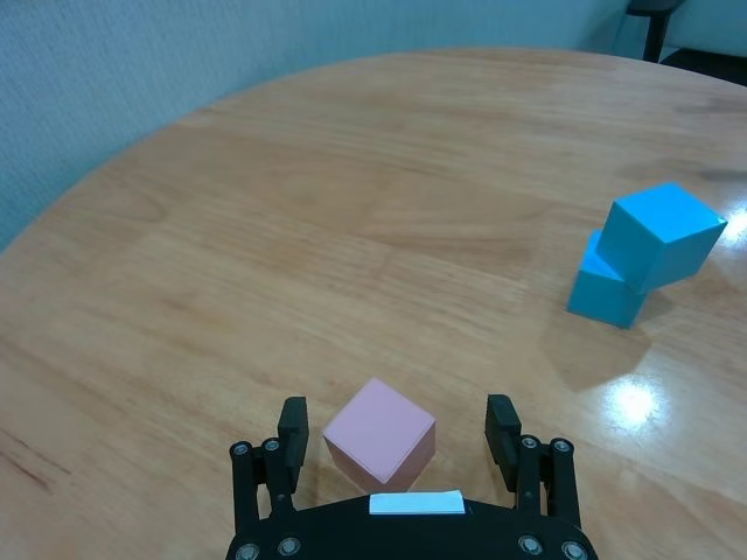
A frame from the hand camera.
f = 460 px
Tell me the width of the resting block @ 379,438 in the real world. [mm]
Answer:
40 mm
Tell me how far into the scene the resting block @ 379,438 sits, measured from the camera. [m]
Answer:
0.162 m
